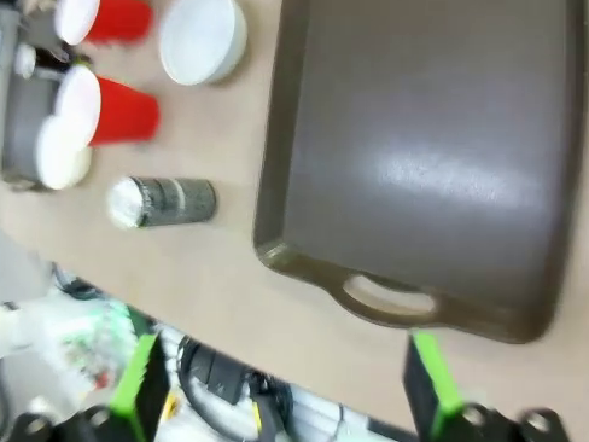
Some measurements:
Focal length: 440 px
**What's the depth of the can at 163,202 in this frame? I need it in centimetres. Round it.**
42 centimetres

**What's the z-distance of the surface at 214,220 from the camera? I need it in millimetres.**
499 millimetres

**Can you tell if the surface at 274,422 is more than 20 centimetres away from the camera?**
yes

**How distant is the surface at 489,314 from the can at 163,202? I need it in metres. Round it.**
0.32 metres

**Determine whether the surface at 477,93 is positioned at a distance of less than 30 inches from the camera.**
yes

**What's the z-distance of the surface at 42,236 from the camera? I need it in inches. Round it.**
30 inches

